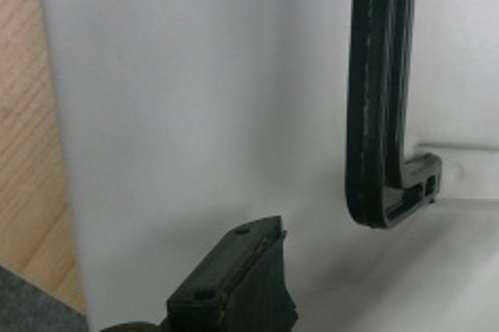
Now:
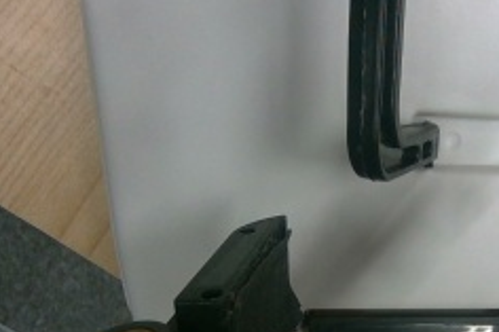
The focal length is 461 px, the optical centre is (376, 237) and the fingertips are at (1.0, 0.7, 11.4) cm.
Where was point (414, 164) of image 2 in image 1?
[416, 205]
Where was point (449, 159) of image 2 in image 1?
[452, 193]
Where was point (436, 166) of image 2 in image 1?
[438, 200]
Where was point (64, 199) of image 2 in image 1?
[25, 231]
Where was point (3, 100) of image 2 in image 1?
out of view
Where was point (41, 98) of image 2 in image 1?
out of view
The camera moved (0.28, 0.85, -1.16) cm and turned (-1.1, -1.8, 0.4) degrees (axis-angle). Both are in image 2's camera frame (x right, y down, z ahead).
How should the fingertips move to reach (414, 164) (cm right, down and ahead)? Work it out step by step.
In image 1: (416, 205)
Lens distortion: small
Corrected for the turn = (416, 205) rotated by (1.1, 1.8, -0.4) degrees = (430, 196)
Shift in y = 196 - 164 = 32 px
Pixels from centre = 196 - 237 = -41 px
Depth = (focal length × move down - pixels from centre × move ahead) / shift = (461 × 0.85 - (-41) × (-1.16)) / 32 = (391.85 - 47.56) / 32 = 344.29 / 32 = 10.8 cm
Right of the camera = (x - centre x) × depth / focal length = (414 - 376) × 10.8 / 461 = 0.9 cm
Down from the camera = (y - centre y) × depth / focal length = (164 - 237) × 10.8 / 461 = -1.7 cm
From the fingertips = (right, down, depth) - fingertips = (0.9, -1.7, 10.8) - (1.0, 0.7, 11.4) = (-0.1, -2.4, -0.6) cm
Between the fingers? no
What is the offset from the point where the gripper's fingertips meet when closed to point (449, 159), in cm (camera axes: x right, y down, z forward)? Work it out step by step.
In image 1: (452, 193)
Lens distortion: small
Corrected for the turn = (452, 193) rotated by (1.1, 1.8, -0.4) degrees = (467, 183)
Shift in y = 183 - 159 = 24 px
Pixels from centre = 183 - 237 = -54 px
Depth = (focal length × move down - pixels from centre × move ahead) / shift = (461 × 0.85 - (-54) × (-1.16)) / 24 = (391.85 - 62.64) / 24 = 329.21 / 24 = 13.7 cm
Right of the camera = (x - centre x) × depth / focal length = (449 - 376) × 13.7 / 461 = 2.2 cm
Down from the camera = (y - centre y) × depth / focal length = (159 - 237) × 13.7 / 461 = -2.3 cm
From the fingertips = (right, down, depth) - fingertips = (2.2, -2.3, 13.7) - (1.0, 0.7, 11.4) = (1.2, -3.0, 2.3) cm
Between the fingers? no
